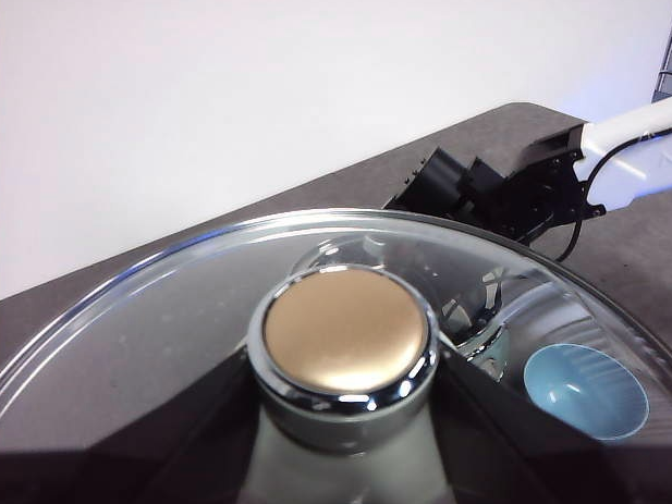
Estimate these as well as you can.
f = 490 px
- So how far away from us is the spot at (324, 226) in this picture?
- 0.222 m
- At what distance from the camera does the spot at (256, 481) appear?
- 0.111 m
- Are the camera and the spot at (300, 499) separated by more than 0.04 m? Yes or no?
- yes
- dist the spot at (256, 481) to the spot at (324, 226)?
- 0.128 m
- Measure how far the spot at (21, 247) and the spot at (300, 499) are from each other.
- 0.824 m
